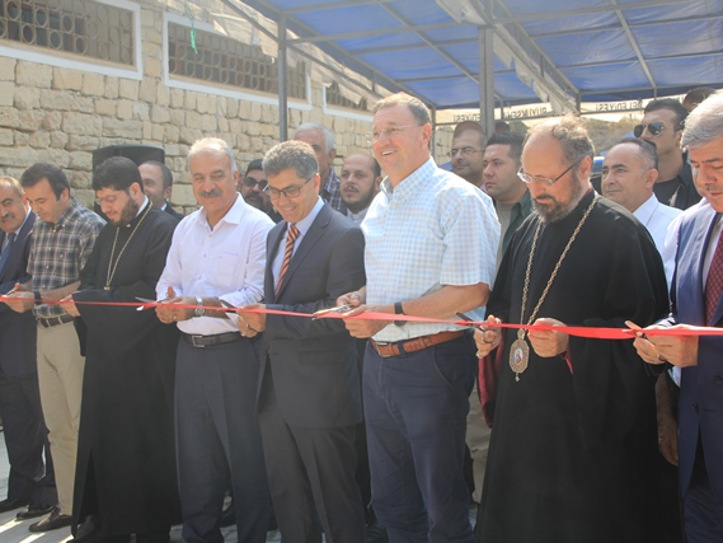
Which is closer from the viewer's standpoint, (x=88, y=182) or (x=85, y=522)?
(x=85, y=522)

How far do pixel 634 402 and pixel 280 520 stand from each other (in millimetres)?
2025

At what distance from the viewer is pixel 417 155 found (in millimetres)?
3547

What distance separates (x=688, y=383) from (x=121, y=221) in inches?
135

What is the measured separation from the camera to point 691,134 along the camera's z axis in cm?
257

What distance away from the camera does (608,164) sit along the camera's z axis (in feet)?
13.5

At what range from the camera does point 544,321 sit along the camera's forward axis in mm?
2771

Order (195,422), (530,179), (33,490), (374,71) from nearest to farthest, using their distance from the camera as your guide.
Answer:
(530,179)
(195,422)
(33,490)
(374,71)

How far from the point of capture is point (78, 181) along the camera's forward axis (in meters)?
8.70

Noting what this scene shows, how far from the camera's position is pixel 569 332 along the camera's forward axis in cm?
270

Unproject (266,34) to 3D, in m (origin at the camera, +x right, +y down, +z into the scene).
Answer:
(-0.87, -2.15, 6.92)

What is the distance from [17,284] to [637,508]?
410 cm

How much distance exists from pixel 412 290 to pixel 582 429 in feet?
3.21

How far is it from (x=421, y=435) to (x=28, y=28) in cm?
695

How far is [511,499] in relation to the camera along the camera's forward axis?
2938mm

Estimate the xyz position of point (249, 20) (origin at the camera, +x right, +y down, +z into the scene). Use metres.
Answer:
(-0.99, -2.21, 6.72)

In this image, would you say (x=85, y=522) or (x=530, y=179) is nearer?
(x=530, y=179)

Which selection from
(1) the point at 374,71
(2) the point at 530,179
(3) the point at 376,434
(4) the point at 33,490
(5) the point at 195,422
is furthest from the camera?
(1) the point at 374,71

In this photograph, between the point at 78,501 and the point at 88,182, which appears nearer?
the point at 78,501

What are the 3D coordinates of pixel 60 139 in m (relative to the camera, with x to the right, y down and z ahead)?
(-3.35, -1.47, 8.44)

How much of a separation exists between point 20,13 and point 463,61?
185 inches

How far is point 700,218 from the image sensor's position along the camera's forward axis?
2.83m

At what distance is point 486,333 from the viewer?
306cm
